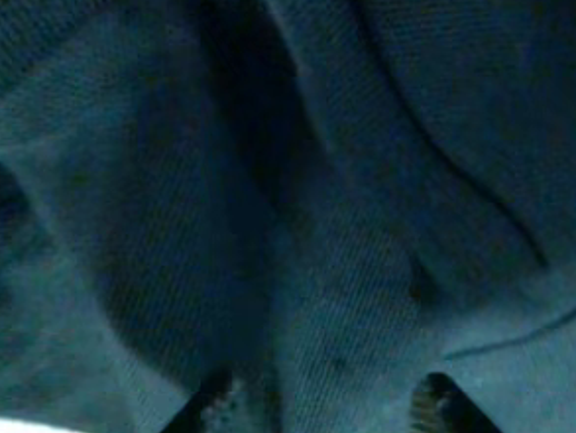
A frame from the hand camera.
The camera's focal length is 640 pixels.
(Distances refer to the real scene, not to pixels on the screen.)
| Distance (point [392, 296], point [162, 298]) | 4.1 cm |
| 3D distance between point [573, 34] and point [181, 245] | 8.3 cm |
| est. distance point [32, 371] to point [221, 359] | 4.5 cm |
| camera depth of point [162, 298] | 11.0 cm |
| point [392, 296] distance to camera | 11.9 cm |
